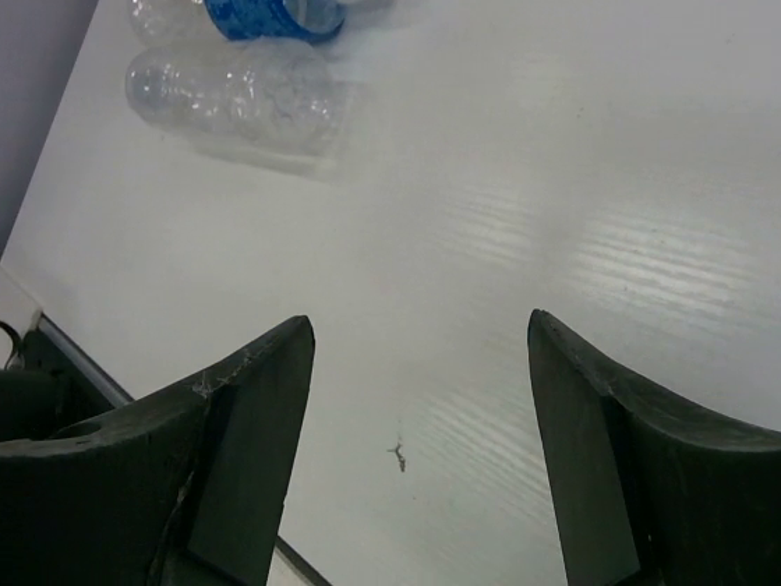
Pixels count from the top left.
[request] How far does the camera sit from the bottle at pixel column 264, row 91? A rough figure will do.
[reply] 32 cm
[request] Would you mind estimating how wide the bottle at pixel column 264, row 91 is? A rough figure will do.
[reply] 6 cm
